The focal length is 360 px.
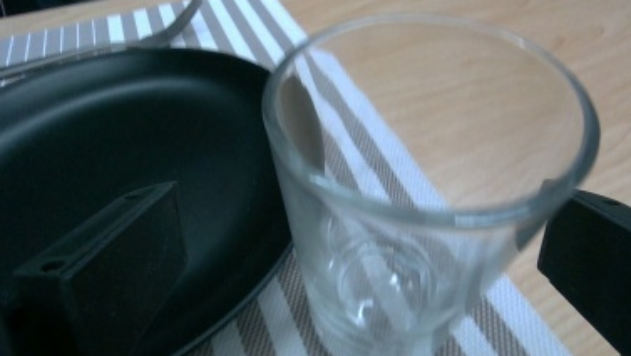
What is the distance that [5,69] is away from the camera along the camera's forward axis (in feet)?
0.907

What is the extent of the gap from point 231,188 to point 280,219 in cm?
4.4

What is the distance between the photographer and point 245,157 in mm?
203

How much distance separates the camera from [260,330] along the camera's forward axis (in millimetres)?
151

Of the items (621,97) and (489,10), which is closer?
(621,97)

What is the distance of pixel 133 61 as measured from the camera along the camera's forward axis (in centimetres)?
24.2

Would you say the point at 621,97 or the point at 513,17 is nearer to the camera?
the point at 621,97

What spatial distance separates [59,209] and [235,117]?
10.5 cm

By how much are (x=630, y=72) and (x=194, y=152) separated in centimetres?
30.2

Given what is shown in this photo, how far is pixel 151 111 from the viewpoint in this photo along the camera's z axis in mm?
232

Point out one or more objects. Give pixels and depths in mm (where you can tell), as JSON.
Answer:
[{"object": "striped placemat", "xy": [350, 161]}, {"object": "black pan", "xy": [99, 142], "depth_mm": 219}, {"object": "clear glass", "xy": [417, 211]}]

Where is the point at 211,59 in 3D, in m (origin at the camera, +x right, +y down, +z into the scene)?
(-0.067, -0.076, 0.238)

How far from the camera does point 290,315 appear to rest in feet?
0.506

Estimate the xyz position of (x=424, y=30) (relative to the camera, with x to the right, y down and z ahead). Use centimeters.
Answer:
(3.1, -4.2, 10.4)

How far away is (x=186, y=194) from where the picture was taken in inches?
7.68

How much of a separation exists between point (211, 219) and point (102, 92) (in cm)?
12.5

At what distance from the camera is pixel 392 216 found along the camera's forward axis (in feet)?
0.198

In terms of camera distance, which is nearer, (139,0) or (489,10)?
(489,10)
